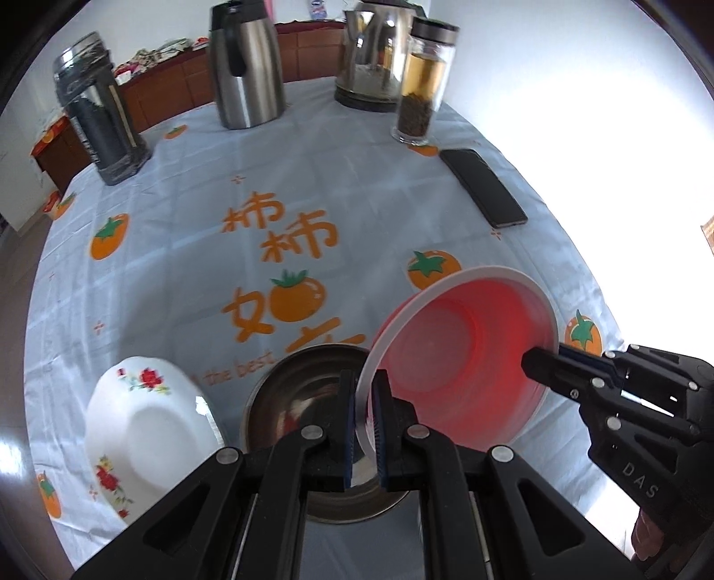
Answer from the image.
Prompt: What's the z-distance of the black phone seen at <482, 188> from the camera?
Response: 13.6 inches.

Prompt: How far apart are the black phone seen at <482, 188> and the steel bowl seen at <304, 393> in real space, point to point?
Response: 14.1 inches.

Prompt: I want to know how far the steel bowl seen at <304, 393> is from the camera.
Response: 7.5 inches.

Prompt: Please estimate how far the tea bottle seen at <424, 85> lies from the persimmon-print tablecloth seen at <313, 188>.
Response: 8.9 inches.

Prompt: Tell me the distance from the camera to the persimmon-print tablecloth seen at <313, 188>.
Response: 12.8 inches.

